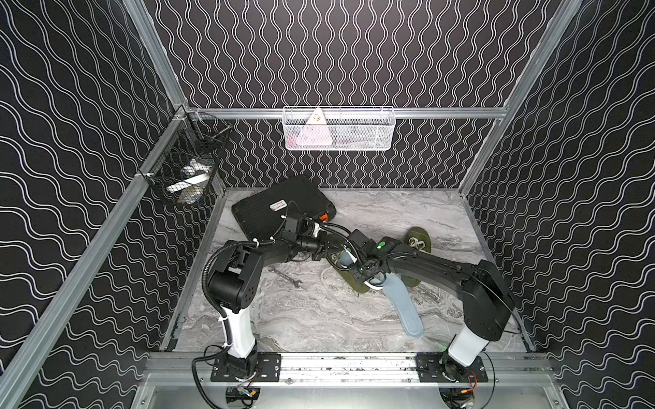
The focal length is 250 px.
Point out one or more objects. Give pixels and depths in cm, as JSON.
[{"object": "silver combination wrench", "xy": [296, 282], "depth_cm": 92.7}]
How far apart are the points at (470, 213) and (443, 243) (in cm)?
29.1
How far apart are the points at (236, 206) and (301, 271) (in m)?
0.389
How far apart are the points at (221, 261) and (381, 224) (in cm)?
73.0
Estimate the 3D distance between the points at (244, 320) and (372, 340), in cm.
43.1
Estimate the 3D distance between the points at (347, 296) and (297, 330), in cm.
20.3
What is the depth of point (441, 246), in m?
1.033
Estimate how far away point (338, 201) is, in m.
1.193
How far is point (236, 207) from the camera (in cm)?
106.5
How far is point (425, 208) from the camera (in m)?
1.162
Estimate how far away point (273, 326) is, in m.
0.852
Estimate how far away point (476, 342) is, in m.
0.553
